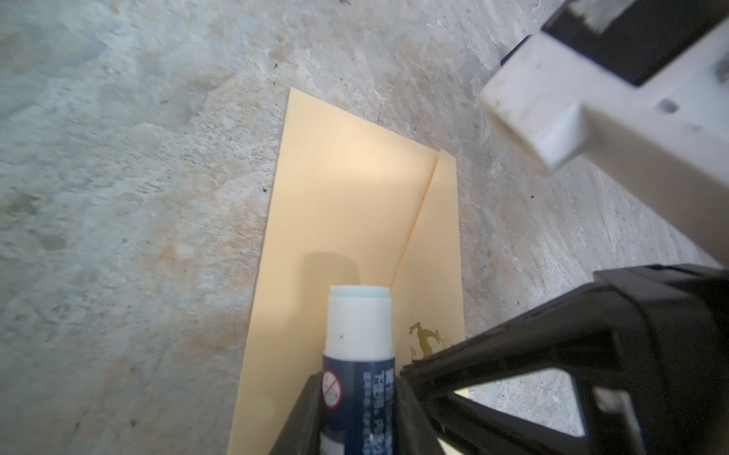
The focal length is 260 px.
**How far is the envelope at [343, 205] from where the picture was taken? Roughly is fine.**
about 12 centimeters

**Could you estimate how far the spot at pixel [329, 336] is from the camera? Roughly is fine.**
about 8 centimeters

**quick q: the glue stick at [357, 334] farther from cam than the spot at pixel [221, 93]? Answer yes or no.**
no

**Say how much deeper the bench at [118, 197] sits than the spot at pixel [346, 440]. Roughly is fine.**
about 2 centimeters

